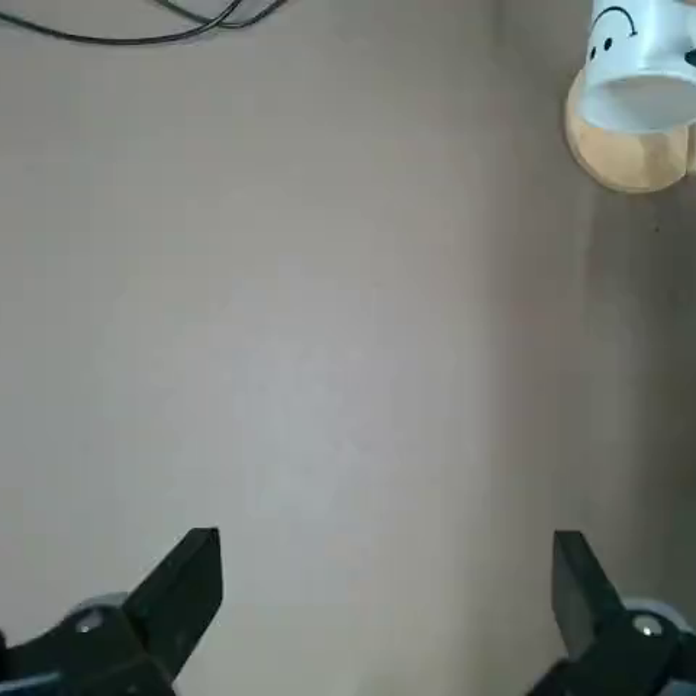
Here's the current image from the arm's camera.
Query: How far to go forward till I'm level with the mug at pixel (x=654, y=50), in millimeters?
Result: 245 millimeters
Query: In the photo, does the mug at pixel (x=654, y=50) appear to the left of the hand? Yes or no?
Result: no
